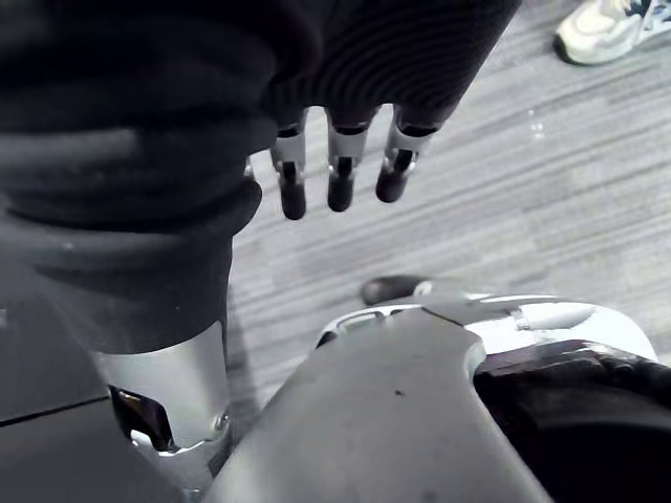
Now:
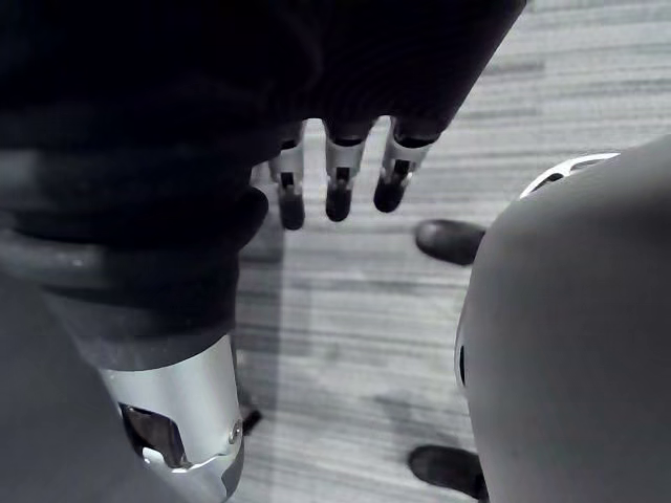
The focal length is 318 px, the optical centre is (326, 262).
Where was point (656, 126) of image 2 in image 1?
[513, 153]
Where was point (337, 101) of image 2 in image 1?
on the gripper
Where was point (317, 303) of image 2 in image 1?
hidden
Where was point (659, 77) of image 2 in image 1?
[499, 117]
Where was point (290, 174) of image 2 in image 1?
on the gripper
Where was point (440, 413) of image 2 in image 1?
hidden
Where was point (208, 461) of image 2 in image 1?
on the gripper
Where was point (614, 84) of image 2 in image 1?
[467, 134]
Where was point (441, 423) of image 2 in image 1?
hidden
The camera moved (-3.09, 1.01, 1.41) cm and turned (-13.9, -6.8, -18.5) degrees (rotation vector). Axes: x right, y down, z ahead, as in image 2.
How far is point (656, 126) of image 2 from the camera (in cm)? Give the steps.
Match in image 1: (513, 153)
Lens distortion: too large to triangulate
Depth by eye ≈ 48.1 cm
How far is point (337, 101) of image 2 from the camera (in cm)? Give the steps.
Match in image 1: it moves with the camera, so can't triangulate
Depth by eye ≈ 6.7 cm
